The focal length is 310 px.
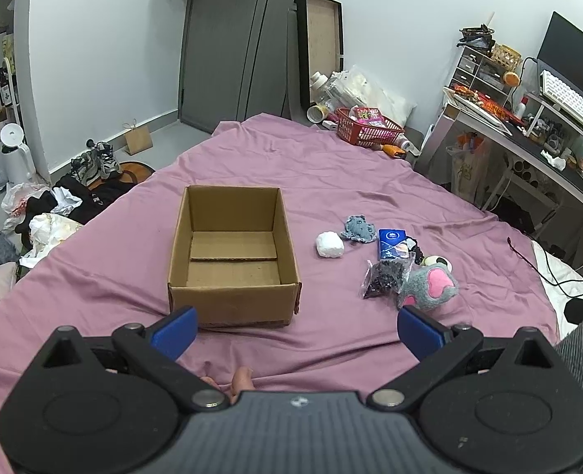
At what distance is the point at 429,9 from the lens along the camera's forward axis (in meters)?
0.833

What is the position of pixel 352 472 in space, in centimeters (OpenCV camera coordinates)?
(1.0, 3.9, 4.0)

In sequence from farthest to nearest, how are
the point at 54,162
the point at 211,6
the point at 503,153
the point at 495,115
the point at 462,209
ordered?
1. the point at 211,6
2. the point at 54,162
3. the point at 503,153
4. the point at 495,115
5. the point at 462,209

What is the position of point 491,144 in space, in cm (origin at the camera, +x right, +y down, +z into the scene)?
(71.8, -33.5, 90.4)

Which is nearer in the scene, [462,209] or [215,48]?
[462,209]

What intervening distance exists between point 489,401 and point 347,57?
4.360ft

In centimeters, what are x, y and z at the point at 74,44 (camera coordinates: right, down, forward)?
(-90.2, -78.7, 83.8)

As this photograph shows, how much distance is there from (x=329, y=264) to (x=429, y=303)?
170 mm

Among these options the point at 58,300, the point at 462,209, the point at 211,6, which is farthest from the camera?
the point at 211,6

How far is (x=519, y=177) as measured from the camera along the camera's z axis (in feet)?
2.908

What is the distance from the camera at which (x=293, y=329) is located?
1.315ft

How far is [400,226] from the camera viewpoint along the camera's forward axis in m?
0.581

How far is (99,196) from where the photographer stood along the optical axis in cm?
97.2

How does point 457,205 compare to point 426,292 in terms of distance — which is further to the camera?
point 457,205

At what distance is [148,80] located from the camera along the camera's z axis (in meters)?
1.340

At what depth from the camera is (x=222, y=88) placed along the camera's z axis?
57.76 inches

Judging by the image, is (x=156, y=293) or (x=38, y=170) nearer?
(x=156, y=293)

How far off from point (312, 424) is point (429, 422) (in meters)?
0.024

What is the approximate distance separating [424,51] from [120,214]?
1153mm

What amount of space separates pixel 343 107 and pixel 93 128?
1.148 meters

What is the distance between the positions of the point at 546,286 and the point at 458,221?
1.020 ft

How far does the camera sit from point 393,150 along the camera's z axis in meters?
0.846

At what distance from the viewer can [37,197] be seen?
0.847 m
